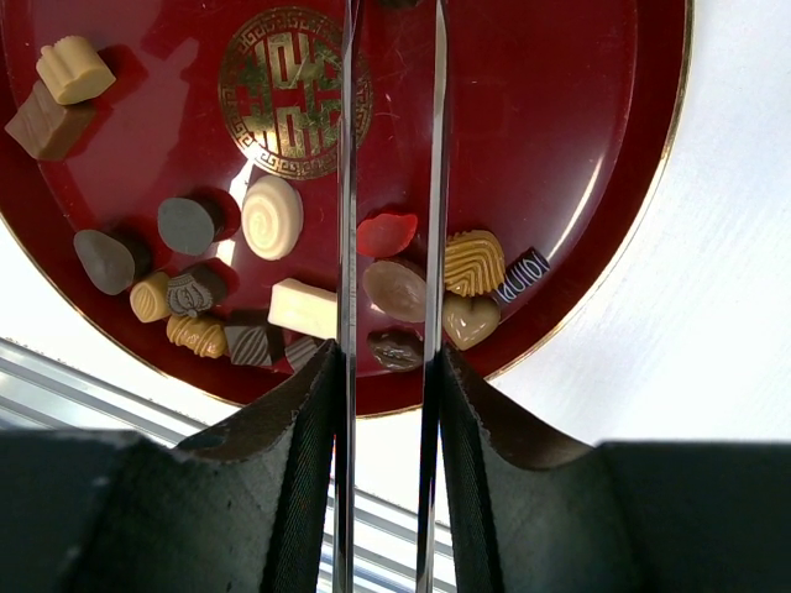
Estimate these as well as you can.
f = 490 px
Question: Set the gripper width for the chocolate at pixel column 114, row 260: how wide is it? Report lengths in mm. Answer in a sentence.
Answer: The real-world width of the chocolate at pixel column 114, row 260 is close to 29 millimetres.

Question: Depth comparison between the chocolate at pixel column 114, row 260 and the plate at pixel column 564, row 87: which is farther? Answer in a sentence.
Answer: For the chocolate at pixel column 114, row 260 versus the plate at pixel column 564, row 87, the deeper object is the chocolate.

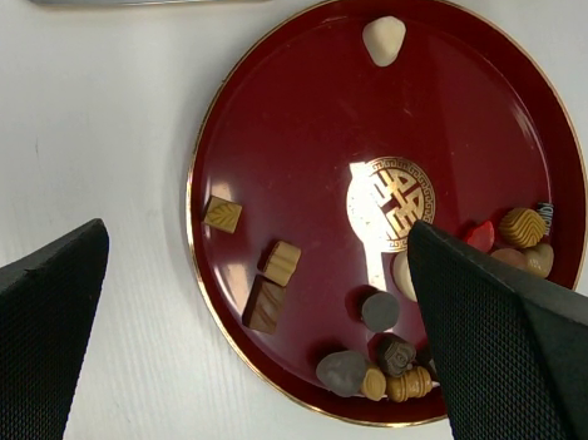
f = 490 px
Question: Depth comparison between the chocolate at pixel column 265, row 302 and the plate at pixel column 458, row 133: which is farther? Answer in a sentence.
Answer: For the chocolate at pixel column 265, row 302 versus the plate at pixel column 458, row 133, the deeper object is the plate.

